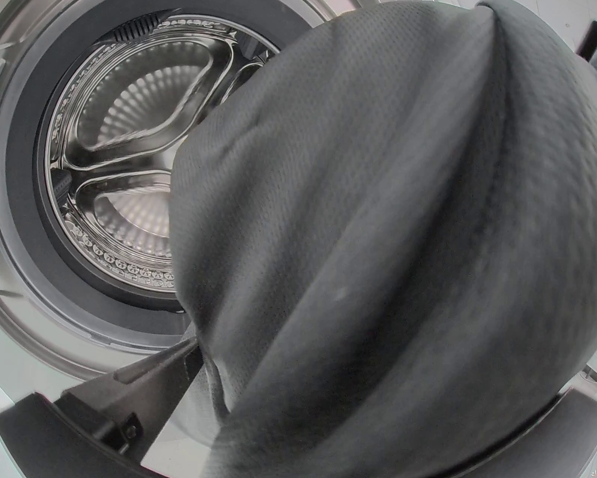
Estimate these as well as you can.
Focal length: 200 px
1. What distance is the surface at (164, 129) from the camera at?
278 millimeters
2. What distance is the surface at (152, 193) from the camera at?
330 millimeters
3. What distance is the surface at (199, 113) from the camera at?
300 millimeters
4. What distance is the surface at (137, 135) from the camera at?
259 millimeters
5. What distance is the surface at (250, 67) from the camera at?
325 millimeters
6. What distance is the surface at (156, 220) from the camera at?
356 millimeters
